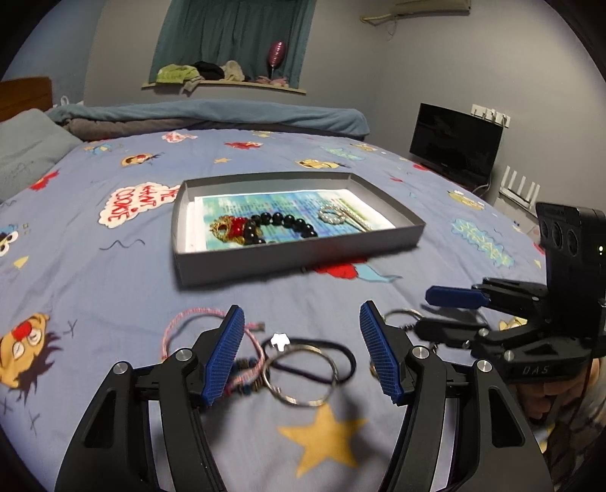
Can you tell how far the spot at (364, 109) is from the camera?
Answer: 220.9 cm
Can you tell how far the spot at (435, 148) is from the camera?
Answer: 140.4 cm
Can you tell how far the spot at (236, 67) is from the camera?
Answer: 184.6 cm
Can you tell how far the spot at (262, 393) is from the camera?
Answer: 12.0 cm
